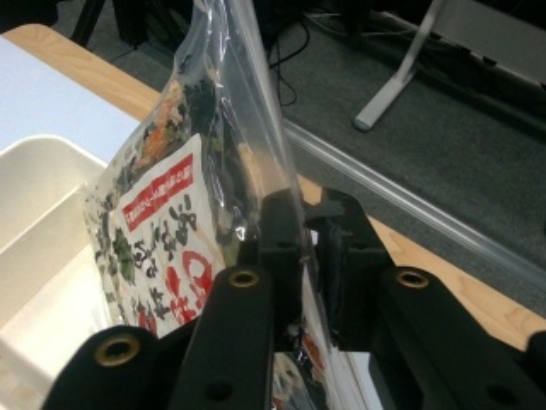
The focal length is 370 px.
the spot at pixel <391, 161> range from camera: 133.8 cm
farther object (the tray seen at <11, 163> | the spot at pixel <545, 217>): The spot at pixel <545, 217>
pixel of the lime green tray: No lime green tray visible
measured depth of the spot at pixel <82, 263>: 30.2 cm
